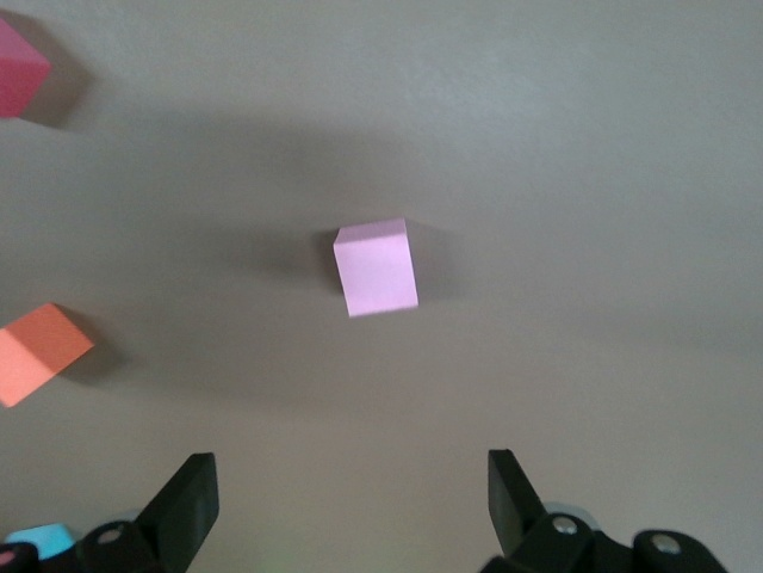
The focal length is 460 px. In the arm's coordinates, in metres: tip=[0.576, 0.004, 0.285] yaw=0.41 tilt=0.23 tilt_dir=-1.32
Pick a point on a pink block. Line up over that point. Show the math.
Pink block: pixel (372, 251)
Where the gripper would land: (378, 268)
Offset right in the image ≈ -0.005 m
Offset up in the image ≈ 0.014 m
Image right, in the arm's axes = (cos(yaw), sin(yaw)) = (cos(0.41), sin(0.41)) = (0.917, 0.399)
Image up, in the arm's axes = (-sin(yaw), cos(yaw)) = (-0.399, 0.917)
Move = offset right × image right + offset up × image up = -0.005 × (0.917, 0.399) + 0.014 × (-0.399, 0.917) = (-0.010, 0.011) m
Target = tip + move = (0.576, 0.004) + (-0.010, 0.011) = (0.566, 0.015) m
Distance to move = √((-0.010)² + 0.011²) = 0.015 m
Already lined up (within 0.02 m)? 0.015 < 0.02, so yes
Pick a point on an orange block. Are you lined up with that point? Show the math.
Orange block: pixel (41, 343)
Where the gripper would land: (378, 268)
Offset right in the image ≈ -0.318 m
Offset up in the image ≈ -0.079 m
Image right, in the arm's axes = (cos(yaw), sin(yaw)) = (cos(0.41), sin(0.41)) = (0.917, 0.399)
Image up, in the arm's axes = (-sin(yaw), cos(yaw)) = (-0.399, 0.917)
Move = offset right × image right + offset up × image up = -0.318 × (0.917, 0.399) + (-0.079) × (-0.399, 0.917) = (-0.260, -0.199) m
Target = tip + move = (0.576, 0.004) + (-0.260, -0.199) = (0.316, -0.195) m
Distance to move = √((-0.260)² + (-0.199)²) = 0.327 m
Lined up (within 0.02 m)? 0.327 ≥ 0.02, so no
